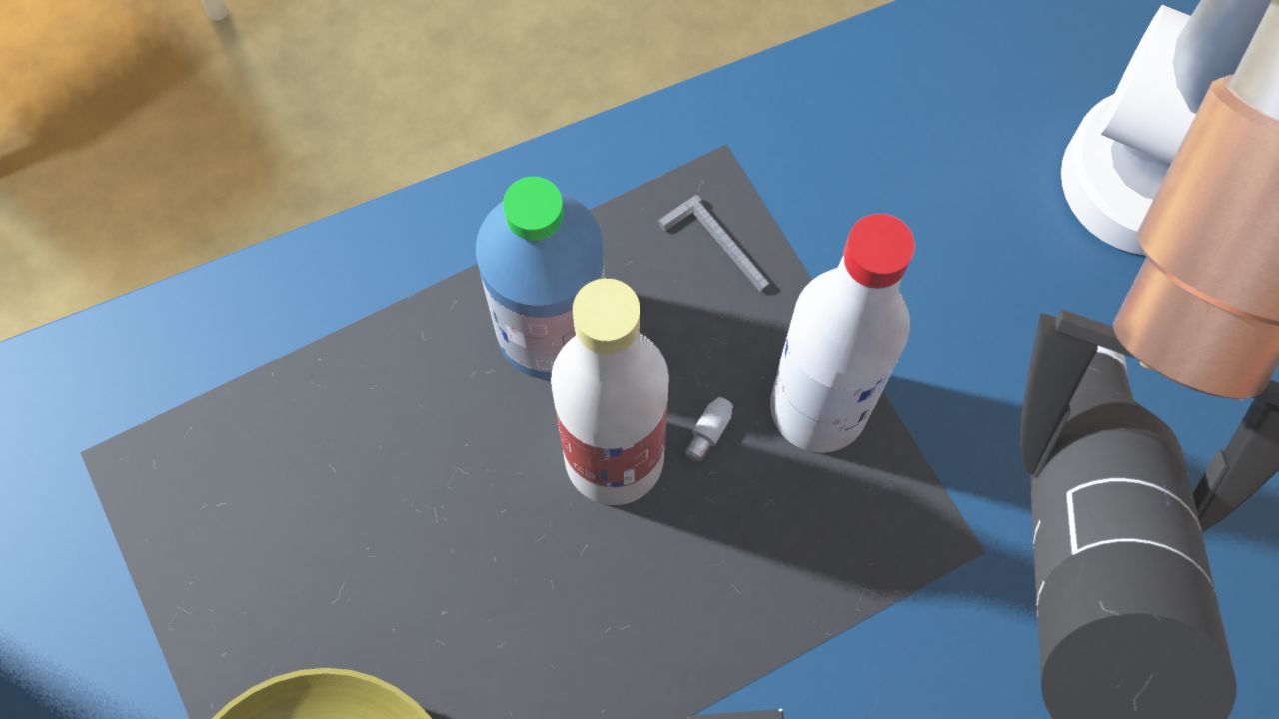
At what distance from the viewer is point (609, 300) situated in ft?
2.039

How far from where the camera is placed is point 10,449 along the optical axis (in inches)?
33.00

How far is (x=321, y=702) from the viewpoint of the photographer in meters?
0.768

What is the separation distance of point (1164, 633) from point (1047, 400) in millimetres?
115

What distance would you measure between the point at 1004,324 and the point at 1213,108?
408 millimetres

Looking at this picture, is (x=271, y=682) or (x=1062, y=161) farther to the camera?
(x=1062, y=161)

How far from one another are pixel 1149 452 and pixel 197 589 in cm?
54.0

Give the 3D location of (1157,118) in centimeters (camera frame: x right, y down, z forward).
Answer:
(29.1, -13.5, 78.0)

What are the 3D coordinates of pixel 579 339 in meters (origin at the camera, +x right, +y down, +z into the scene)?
(-0.027, -0.009, 0.632)

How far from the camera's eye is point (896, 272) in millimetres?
628

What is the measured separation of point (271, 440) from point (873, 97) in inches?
17.62

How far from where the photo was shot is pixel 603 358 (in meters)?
0.637

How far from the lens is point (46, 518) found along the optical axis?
0.823 meters

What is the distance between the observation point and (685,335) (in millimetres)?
864

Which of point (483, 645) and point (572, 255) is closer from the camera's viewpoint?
point (572, 255)

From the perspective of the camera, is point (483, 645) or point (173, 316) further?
point (173, 316)

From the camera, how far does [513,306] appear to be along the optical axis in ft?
2.463
